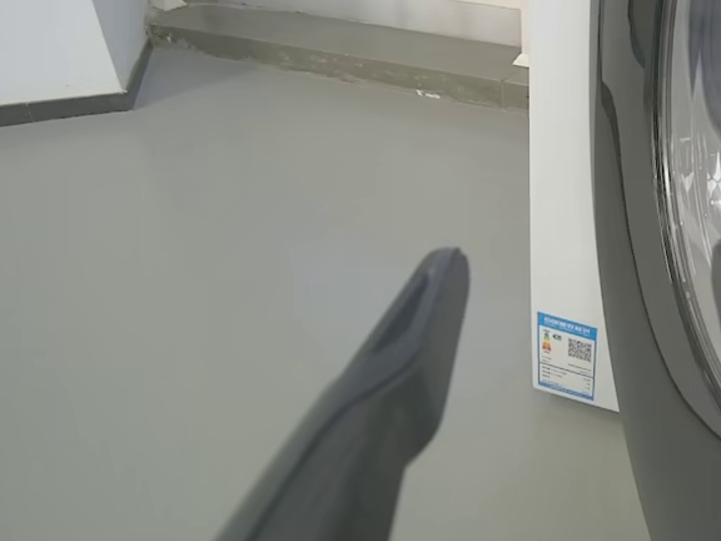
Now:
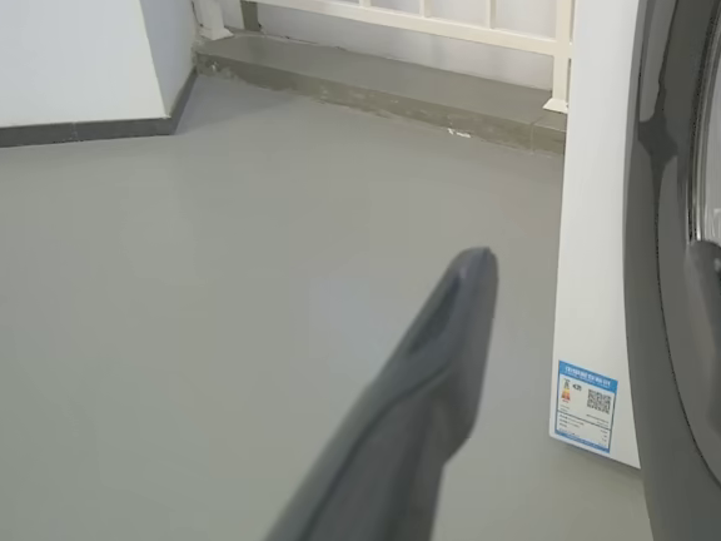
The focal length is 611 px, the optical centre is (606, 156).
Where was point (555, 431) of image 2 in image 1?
[538, 382]
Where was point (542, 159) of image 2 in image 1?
[514, 117]
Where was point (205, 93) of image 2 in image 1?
[162, 65]
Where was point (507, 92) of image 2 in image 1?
[476, 49]
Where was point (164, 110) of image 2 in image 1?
[120, 85]
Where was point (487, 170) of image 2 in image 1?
[459, 131]
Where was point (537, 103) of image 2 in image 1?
[507, 59]
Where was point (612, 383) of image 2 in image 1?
[592, 331]
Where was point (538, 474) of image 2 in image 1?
[522, 425]
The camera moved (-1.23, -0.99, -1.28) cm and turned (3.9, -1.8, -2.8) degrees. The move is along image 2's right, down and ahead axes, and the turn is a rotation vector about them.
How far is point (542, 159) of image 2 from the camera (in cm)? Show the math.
Same point in image 1: (514, 117)
Lens distortion: small
With the camera's turn undone = (514, 117) rotated by (-3.9, 1.8, 2.8) degrees = (535, 155)
Disparity in x = 535 − 542 = -7 px, too small to triangulate
Estimated depth ≈ 130.5 cm
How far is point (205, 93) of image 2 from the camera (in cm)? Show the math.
Same point in image 1: (162, 65)
Lens distortion: too large to triangulate
Estimated depth ≈ 147.8 cm
